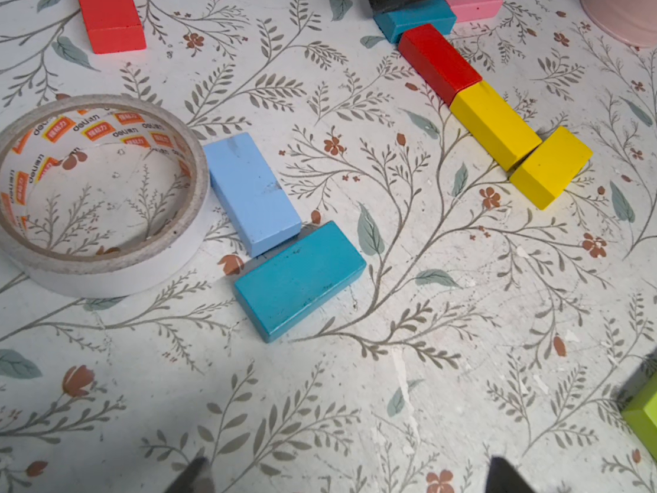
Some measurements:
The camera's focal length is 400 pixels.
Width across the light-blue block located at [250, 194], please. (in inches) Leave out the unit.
1.2
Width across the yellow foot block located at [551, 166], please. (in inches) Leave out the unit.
1.2
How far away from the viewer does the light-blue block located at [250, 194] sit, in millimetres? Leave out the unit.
203
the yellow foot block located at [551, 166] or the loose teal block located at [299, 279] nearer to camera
loose teal block
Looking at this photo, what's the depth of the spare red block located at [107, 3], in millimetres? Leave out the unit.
235
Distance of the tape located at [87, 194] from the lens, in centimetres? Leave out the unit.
19.9
